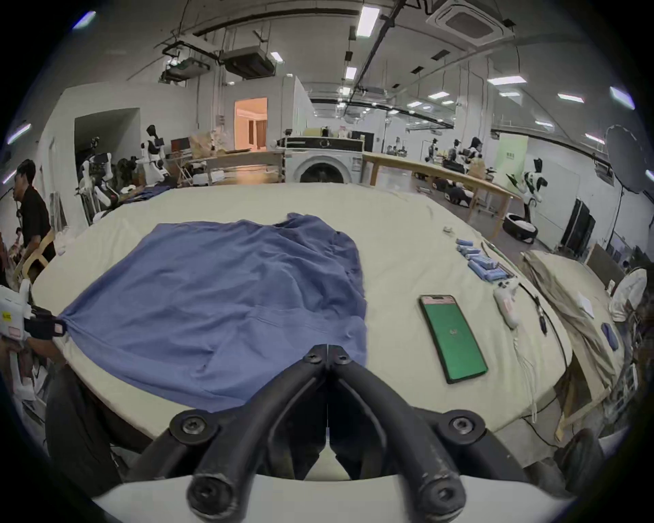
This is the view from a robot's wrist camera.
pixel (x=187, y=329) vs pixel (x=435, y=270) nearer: Pixel (x=187, y=329)
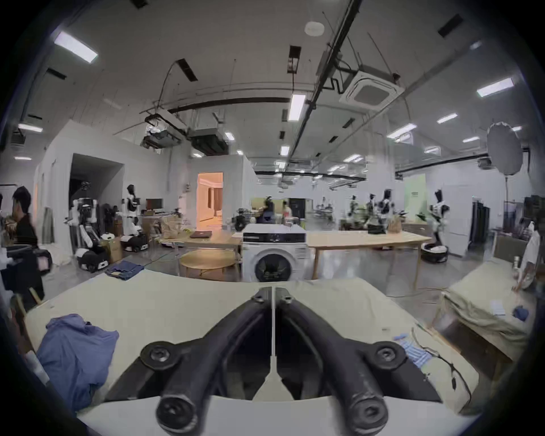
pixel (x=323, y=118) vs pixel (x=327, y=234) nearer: Pixel (x=327, y=234)
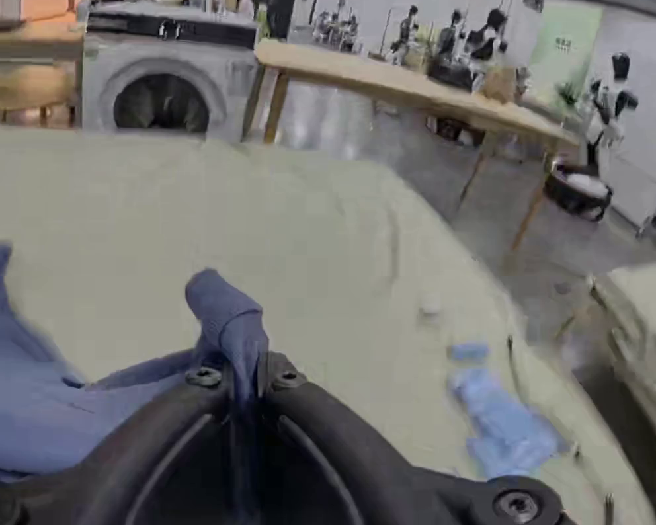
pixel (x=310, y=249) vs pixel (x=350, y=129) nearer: Pixel (x=310, y=249)
